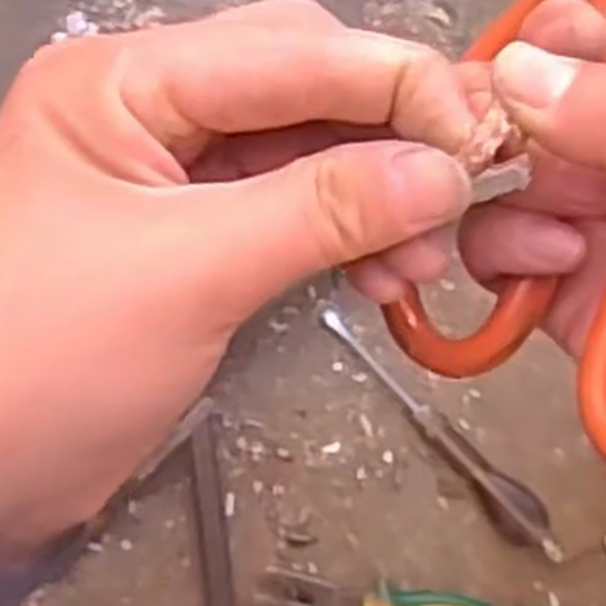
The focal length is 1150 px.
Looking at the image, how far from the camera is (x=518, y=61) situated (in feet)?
0.688

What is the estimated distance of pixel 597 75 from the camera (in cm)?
20.4

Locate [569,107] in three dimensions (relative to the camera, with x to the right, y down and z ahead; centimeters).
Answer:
(4.8, -3.5, 20.5)

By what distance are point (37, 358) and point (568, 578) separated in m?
0.619

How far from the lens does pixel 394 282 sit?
0.767 feet

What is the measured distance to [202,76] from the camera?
8.29 inches

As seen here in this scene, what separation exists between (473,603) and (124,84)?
619 millimetres

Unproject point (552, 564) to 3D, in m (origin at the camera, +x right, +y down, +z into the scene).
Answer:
(0.160, 0.166, 0.759)

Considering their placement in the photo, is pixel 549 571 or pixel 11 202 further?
pixel 549 571

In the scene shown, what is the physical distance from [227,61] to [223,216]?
0.095ft

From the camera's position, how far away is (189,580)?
0.750m

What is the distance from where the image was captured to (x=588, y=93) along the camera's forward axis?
0.204m

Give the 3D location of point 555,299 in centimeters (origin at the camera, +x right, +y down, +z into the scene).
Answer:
(5.4, -0.1, 24.6)

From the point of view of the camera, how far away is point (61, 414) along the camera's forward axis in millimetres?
205

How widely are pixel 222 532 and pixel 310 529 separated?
0.194 feet

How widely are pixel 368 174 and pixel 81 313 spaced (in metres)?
0.060

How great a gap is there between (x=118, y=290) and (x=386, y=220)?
0.053m

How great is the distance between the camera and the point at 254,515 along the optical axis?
0.753m

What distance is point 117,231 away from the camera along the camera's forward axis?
20.3 centimetres
